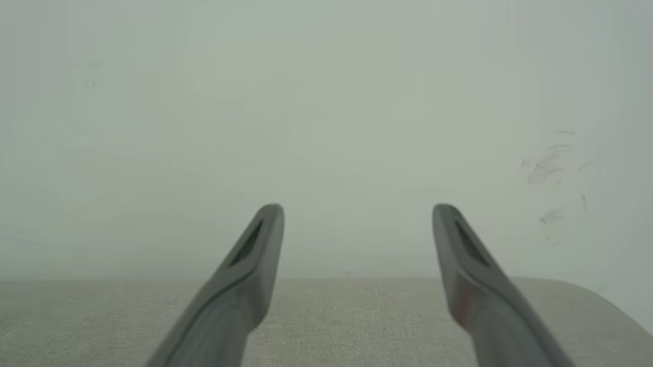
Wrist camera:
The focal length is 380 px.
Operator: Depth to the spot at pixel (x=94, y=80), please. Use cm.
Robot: 62 centimeters
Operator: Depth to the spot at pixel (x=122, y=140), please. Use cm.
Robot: 64 centimeters
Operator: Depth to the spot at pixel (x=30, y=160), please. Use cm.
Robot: 66 centimeters
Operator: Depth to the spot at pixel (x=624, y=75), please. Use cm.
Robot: 55 centimeters
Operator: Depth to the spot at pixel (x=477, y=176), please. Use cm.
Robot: 60 centimeters
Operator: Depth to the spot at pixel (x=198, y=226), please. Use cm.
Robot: 67 centimeters
